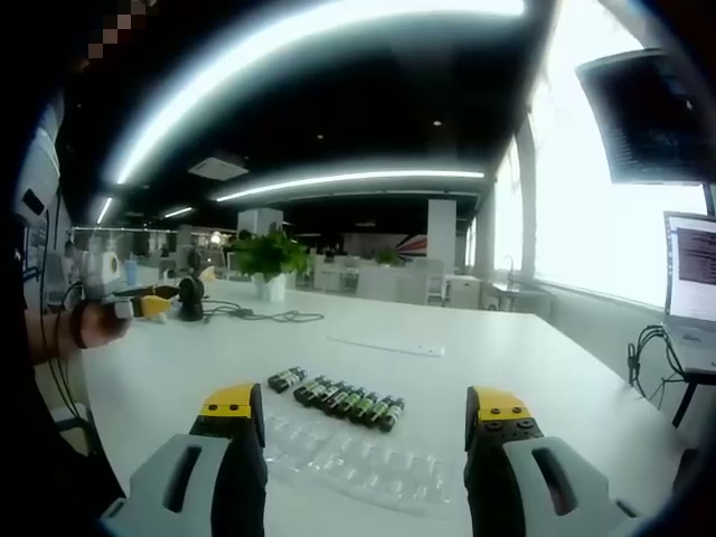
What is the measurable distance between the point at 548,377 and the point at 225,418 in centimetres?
53.0

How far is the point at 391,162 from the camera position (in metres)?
3.808

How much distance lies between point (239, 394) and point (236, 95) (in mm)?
3108

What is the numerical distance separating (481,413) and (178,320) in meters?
0.828

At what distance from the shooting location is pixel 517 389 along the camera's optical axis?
0.328 m

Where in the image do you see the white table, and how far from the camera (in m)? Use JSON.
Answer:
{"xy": [470, 358], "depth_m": 0.494}

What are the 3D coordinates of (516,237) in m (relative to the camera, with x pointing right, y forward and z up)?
(1.839, 2.534, 0.477)

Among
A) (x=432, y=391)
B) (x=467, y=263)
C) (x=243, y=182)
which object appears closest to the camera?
(x=432, y=391)

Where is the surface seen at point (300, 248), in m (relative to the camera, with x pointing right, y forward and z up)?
(-0.301, 0.999, 0.117)

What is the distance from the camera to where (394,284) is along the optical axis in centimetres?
141.2

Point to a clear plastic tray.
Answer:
(358, 461)

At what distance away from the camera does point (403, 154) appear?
138.67 inches

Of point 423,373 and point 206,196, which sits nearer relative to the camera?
point 423,373

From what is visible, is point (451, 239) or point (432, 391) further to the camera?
point (451, 239)

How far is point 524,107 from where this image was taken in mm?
1708

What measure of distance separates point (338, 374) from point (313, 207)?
5.642 meters

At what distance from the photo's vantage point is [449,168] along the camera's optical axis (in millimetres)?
3716

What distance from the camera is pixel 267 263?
3.052 feet

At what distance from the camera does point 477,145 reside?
3.012 m
